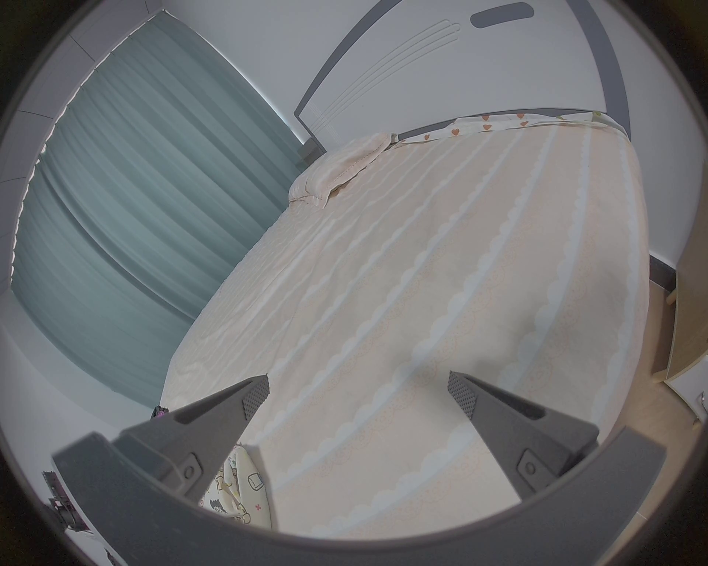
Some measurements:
The depth at the spot at pixel (299, 202) is 982mm.
The spot at pixel (268, 355) lies at roughly 317mm from the camera.
The spot at pixel (315, 290) lies at a distance from the spot at pixel (337, 241) of about 122mm.
The spot at pixel (182, 353) has a depth from the camera of 881mm.
Looking at the spot at pixel (337, 241) and the spot at pixel (315, 290), the camera sits closer to the spot at pixel (315, 290).
In the real scene, the spot at pixel (257, 432) and the spot at pixel (505, 182) are separated by 534mm, point to point.
